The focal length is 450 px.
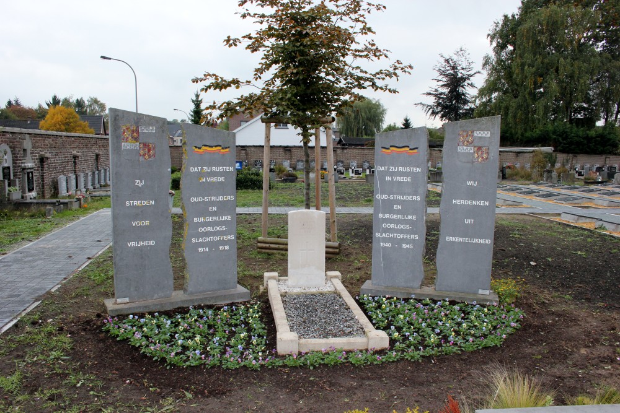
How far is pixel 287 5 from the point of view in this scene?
290 inches

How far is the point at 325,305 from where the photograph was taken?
5941 mm

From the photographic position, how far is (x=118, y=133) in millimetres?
5348

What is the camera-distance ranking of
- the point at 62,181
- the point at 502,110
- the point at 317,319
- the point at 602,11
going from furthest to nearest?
1. the point at 502,110
2. the point at 62,181
3. the point at 602,11
4. the point at 317,319

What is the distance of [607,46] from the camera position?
1375 inches

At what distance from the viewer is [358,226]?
1200cm

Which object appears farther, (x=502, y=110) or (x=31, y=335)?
(x=502, y=110)

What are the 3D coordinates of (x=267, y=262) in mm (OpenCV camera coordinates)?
(-791, 1039, 8297)

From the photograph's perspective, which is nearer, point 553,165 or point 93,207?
point 93,207

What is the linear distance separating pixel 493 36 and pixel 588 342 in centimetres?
3746

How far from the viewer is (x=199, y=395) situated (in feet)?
12.8

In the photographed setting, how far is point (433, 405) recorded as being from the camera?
3.72 m

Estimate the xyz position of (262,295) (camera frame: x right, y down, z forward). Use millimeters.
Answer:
(-692, 1303, 6504)

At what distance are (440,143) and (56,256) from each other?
2649 cm

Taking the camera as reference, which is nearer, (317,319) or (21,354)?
(21,354)

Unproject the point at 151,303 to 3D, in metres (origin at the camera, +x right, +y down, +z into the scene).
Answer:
(-2.02, 1.24, 5.70)

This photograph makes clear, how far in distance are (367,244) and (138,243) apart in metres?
5.41

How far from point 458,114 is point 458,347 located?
153 feet

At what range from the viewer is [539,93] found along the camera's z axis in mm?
35656

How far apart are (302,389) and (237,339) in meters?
1.20

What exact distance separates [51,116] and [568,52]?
44.8 meters

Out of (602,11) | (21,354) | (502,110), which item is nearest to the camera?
(21,354)

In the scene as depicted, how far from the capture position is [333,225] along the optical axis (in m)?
8.58
